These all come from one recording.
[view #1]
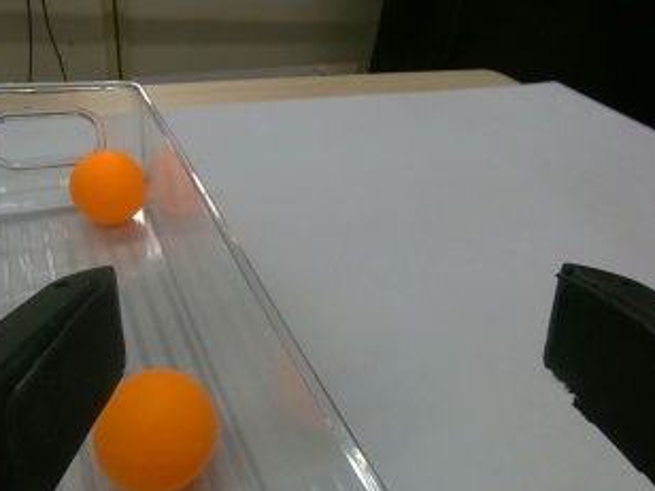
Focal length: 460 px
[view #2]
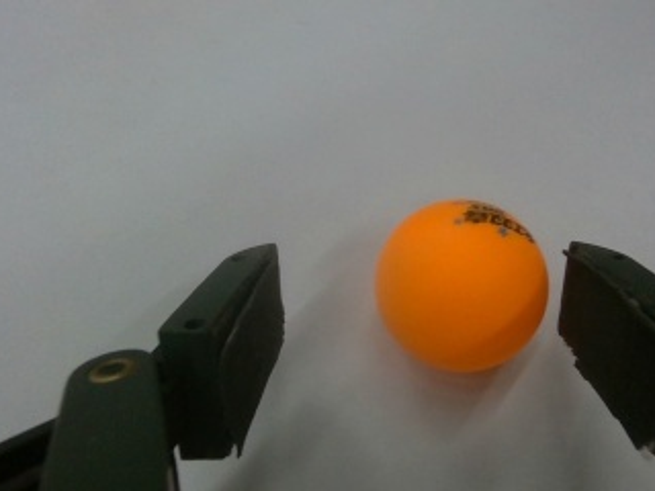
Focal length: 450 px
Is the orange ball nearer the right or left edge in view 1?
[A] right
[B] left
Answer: [B]
